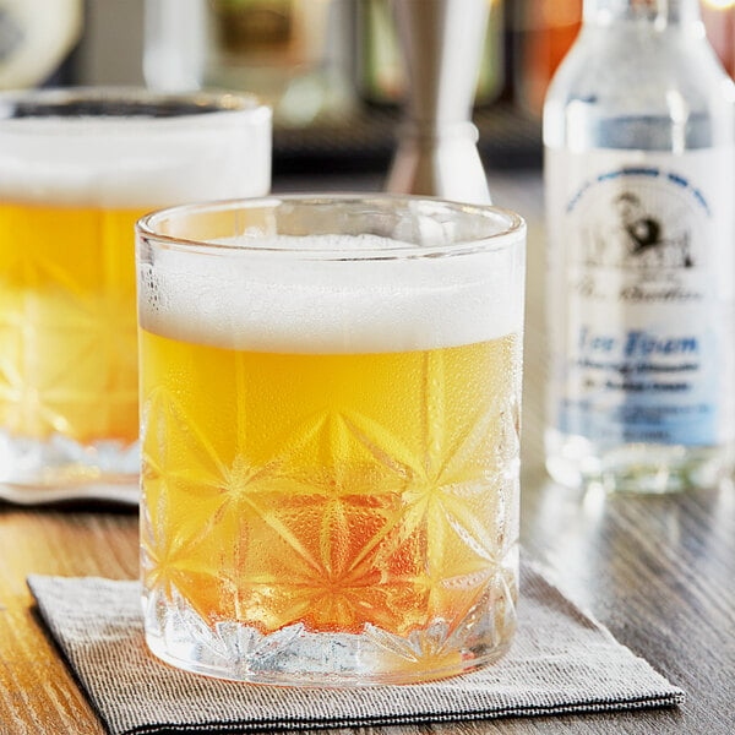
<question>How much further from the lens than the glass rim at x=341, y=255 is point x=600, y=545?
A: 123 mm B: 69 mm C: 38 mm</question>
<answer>A</answer>
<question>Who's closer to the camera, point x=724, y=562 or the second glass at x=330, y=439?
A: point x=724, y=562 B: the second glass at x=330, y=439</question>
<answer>B</answer>
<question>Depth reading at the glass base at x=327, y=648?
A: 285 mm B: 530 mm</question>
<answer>B</answer>
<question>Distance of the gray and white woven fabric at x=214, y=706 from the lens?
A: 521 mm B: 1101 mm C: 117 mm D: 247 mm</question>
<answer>A</answer>
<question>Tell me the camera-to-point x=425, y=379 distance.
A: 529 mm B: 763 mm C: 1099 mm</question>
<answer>A</answer>
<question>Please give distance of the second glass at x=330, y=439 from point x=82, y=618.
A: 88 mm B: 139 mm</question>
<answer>A</answer>
